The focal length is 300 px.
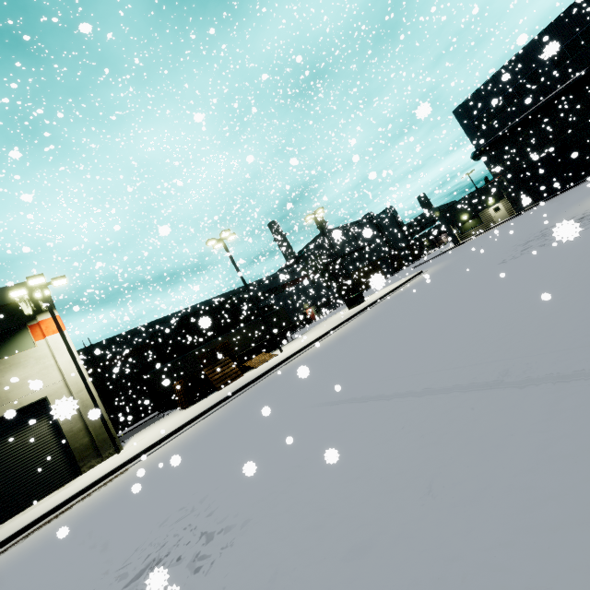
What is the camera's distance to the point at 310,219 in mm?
29562

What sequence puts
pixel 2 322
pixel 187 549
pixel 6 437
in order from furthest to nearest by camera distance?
pixel 2 322, pixel 6 437, pixel 187 549

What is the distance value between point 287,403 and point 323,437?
344 centimetres

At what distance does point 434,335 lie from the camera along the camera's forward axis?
682cm

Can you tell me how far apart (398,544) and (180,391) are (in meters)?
19.9

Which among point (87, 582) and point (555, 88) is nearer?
point (87, 582)

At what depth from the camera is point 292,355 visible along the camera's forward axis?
16.9 meters

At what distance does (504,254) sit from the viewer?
12609 mm

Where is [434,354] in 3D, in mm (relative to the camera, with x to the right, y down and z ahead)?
(2680, 1141, 5660)

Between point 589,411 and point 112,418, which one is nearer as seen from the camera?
point 589,411

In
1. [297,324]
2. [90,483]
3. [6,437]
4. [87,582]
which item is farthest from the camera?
[297,324]

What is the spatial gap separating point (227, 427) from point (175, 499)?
351cm

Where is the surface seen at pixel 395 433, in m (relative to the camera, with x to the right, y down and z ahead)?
(1.26, 1.73, 3.69)

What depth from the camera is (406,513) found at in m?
2.44

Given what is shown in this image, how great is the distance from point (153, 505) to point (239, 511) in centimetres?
315

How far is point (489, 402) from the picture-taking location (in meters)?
3.30

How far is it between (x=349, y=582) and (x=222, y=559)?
1696mm

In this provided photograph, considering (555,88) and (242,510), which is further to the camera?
(555,88)

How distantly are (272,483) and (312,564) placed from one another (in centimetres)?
179

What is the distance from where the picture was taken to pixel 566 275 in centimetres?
602

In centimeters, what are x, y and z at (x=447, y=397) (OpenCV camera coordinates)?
(200, 135, 386)

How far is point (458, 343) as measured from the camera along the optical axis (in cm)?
553

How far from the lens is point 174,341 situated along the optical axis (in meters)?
33.0
